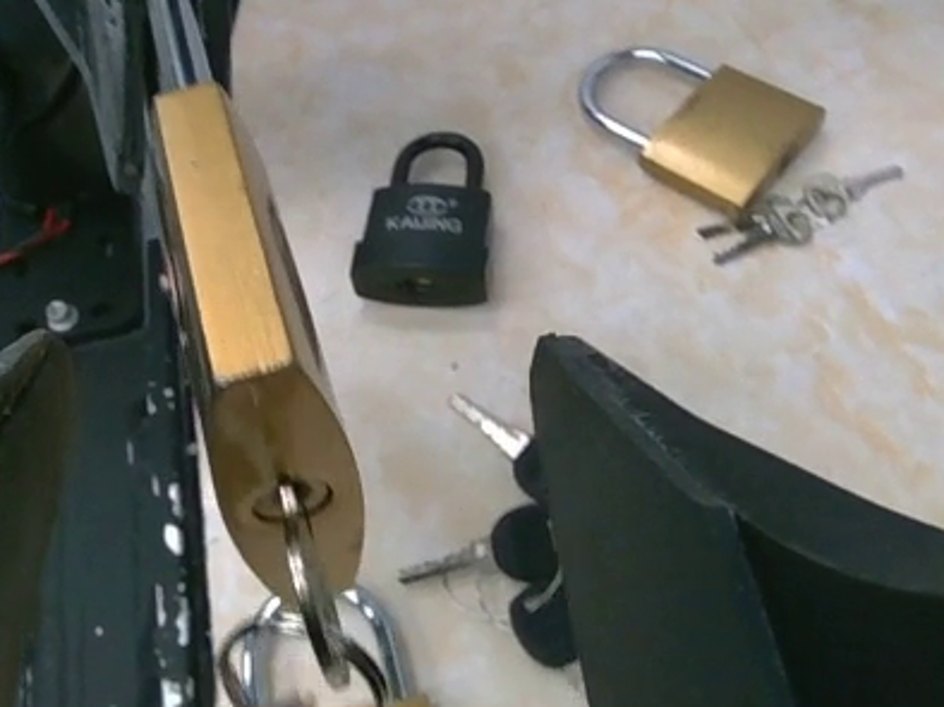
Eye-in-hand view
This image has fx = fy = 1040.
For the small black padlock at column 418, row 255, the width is 50 mm.
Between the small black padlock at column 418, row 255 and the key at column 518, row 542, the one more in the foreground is the key.
